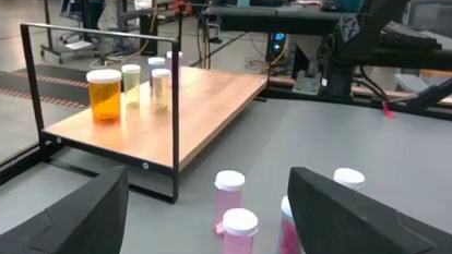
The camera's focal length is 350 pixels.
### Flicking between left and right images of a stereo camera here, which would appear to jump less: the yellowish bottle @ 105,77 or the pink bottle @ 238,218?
The yellowish bottle.

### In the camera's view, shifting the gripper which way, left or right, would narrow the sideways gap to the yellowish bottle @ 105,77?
Left.

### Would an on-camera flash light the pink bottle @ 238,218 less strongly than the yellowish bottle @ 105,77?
No.

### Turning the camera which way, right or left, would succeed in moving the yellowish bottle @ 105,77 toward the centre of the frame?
Left.

